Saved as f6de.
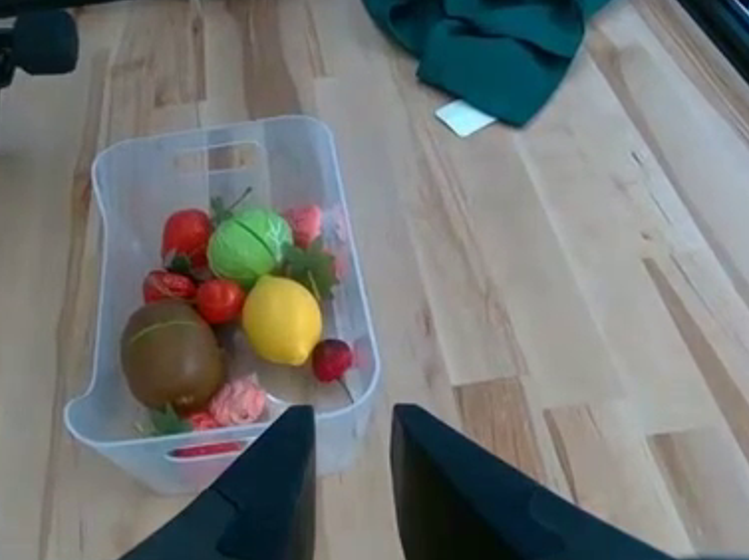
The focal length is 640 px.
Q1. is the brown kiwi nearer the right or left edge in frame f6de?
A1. left

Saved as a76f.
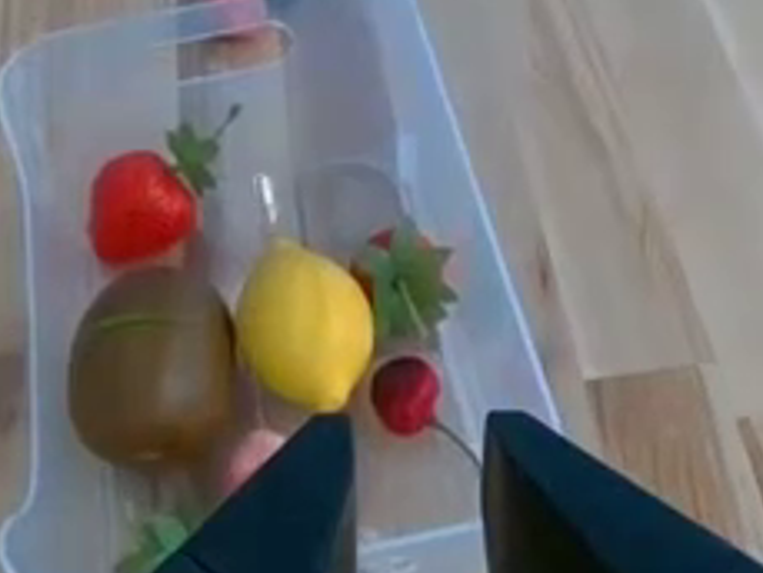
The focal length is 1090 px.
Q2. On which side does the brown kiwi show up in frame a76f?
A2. left

